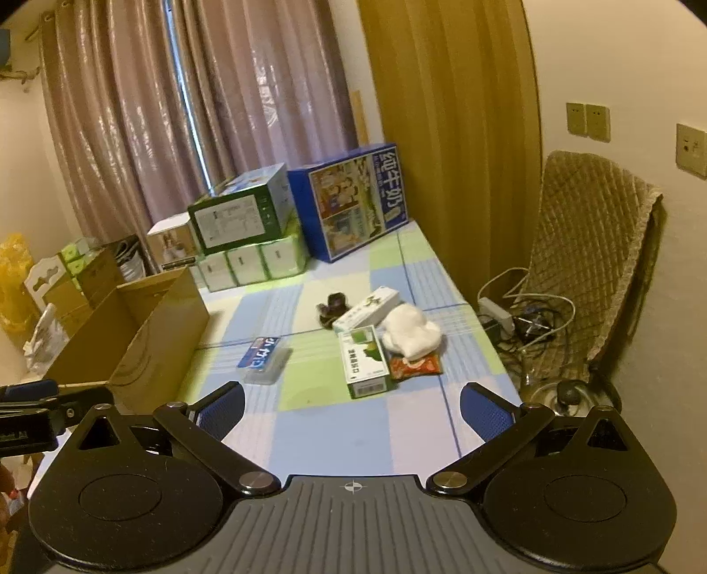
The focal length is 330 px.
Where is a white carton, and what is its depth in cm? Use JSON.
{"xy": [367, 307], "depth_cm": 55.6}
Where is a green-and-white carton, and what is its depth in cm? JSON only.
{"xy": [366, 360], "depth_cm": 44.4}
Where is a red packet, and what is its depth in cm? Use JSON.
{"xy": [416, 367], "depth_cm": 43.6}
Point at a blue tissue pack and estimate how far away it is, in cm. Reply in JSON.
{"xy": [264, 358], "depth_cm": 49.1}
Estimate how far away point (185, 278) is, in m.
0.60
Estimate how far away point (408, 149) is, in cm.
83.0
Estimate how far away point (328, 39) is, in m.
1.23
